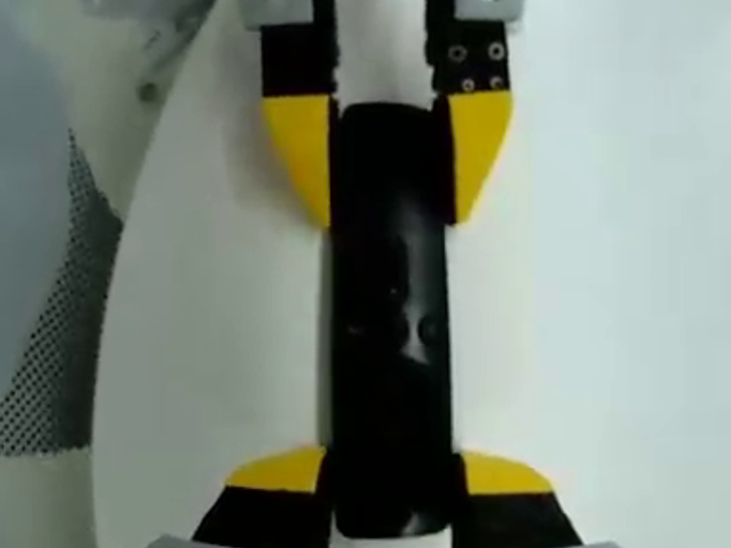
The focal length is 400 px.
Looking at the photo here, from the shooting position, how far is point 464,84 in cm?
11.3

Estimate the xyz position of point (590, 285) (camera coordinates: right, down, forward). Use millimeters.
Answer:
(89, 5, 142)

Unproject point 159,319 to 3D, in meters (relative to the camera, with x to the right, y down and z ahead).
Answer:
(-0.078, 0.018, 0.139)

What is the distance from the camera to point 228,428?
0.428 feet

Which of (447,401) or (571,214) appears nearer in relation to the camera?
(447,401)

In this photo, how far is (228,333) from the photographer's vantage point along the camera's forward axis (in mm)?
139

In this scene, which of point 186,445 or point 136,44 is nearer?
point 186,445

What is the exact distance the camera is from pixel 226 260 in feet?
0.475

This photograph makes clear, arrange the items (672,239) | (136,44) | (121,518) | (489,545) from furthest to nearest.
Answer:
(136,44), (672,239), (121,518), (489,545)

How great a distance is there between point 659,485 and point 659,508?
12 millimetres

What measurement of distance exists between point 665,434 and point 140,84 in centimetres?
130.5

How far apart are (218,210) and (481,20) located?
117mm

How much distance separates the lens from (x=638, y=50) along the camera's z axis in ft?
0.572

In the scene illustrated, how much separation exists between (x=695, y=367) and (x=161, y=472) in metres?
0.225

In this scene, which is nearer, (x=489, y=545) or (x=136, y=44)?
(x=489, y=545)

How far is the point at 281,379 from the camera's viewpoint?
0.135 metres

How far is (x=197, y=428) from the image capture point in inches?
5.13

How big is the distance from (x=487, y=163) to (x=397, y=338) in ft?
0.210

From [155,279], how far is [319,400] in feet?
0.256

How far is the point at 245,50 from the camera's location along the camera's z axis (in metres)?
0.170

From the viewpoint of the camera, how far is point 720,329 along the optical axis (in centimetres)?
13.6

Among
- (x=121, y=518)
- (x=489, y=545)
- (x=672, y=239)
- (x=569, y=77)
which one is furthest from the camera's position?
(x=569, y=77)

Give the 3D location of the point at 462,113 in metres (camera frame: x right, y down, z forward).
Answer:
(0.030, -0.050, 0.117)
